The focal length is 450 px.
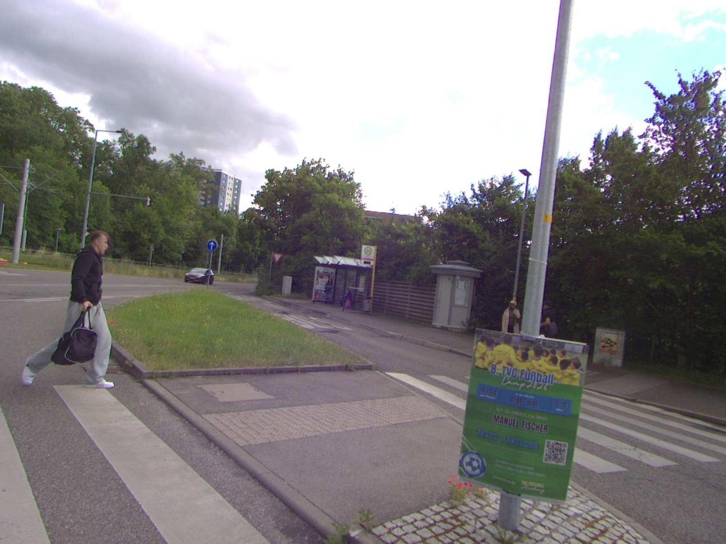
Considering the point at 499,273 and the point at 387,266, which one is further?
the point at 387,266

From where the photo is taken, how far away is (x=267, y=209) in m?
42.6

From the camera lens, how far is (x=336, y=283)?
27620mm

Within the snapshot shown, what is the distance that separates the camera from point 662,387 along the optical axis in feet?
38.4

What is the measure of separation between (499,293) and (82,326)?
16.4 m

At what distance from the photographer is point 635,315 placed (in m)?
18.2

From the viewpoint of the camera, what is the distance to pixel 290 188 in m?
38.3

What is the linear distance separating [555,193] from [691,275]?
1344cm

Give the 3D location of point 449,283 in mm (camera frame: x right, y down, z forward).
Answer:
(3475, 431, 18156)

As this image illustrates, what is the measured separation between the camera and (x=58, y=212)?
2099 inches

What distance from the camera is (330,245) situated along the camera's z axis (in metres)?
31.7

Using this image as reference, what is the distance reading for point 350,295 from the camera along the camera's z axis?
24.9m

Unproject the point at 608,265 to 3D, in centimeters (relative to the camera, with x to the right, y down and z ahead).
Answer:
(793, -19, 1468)

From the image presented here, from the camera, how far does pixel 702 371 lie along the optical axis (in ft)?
48.5

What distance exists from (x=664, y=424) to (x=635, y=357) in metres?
9.27

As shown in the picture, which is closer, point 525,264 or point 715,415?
point 715,415

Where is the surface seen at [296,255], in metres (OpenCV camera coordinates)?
(-5.32, -1.26, 35.38)

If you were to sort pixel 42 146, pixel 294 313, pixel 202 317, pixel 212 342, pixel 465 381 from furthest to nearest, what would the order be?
1. pixel 42 146
2. pixel 294 313
3. pixel 202 317
4. pixel 465 381
5. pixel 212 342

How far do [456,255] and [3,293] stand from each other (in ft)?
51.9

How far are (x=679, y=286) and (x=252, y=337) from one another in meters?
11.2

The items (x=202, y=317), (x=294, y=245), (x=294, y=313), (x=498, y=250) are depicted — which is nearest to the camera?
(x=202, y=317)

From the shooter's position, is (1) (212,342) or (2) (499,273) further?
(2) (499,273)

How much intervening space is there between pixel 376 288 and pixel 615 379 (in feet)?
45.3
